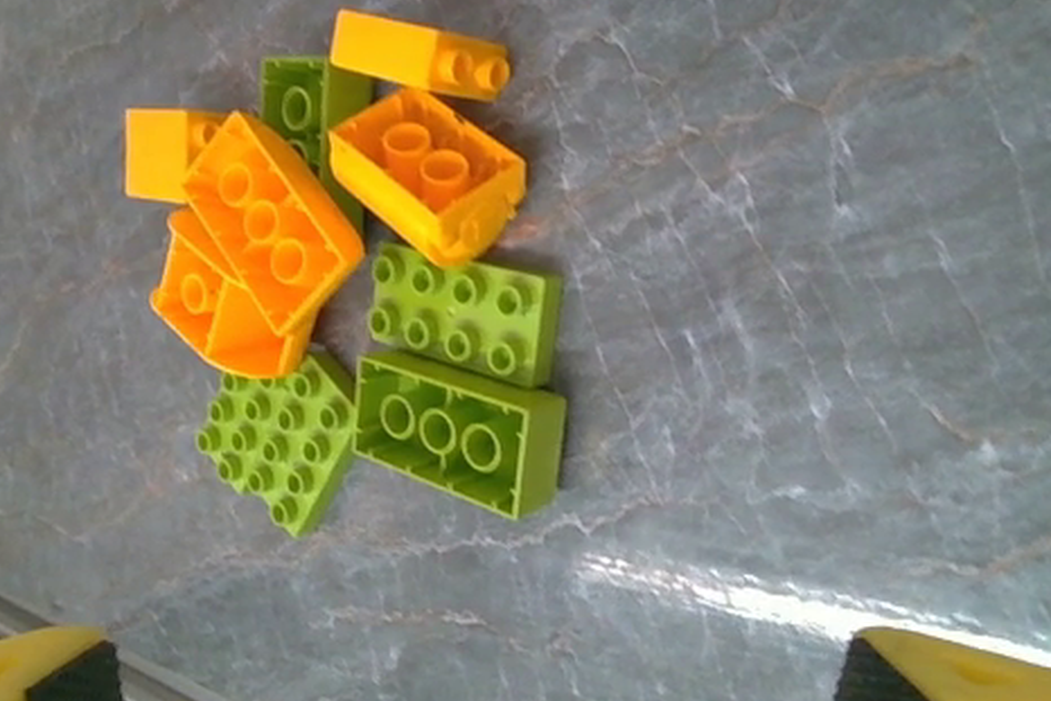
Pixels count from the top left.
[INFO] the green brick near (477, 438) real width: 4 cm
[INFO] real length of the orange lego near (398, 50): 5 cm
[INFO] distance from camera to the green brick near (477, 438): 25 cm
